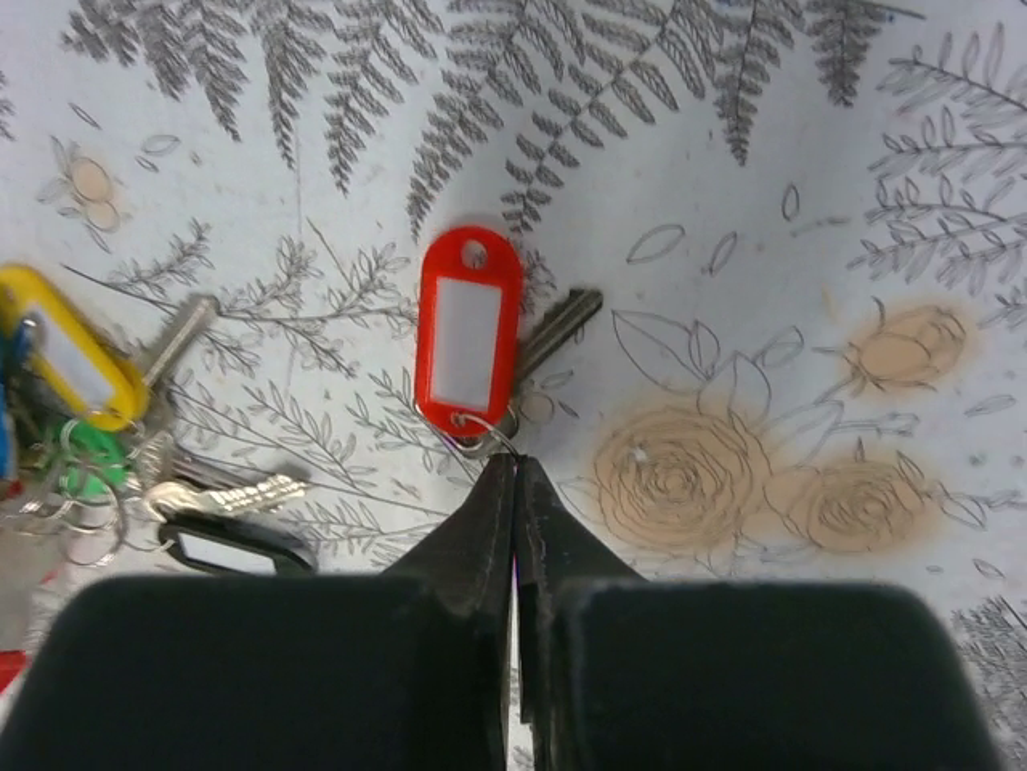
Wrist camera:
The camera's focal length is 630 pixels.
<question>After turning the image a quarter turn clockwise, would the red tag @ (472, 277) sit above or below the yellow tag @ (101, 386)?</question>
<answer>below</answer>
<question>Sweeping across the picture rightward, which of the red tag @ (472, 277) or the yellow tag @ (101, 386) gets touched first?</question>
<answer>the yellow tag</answer>
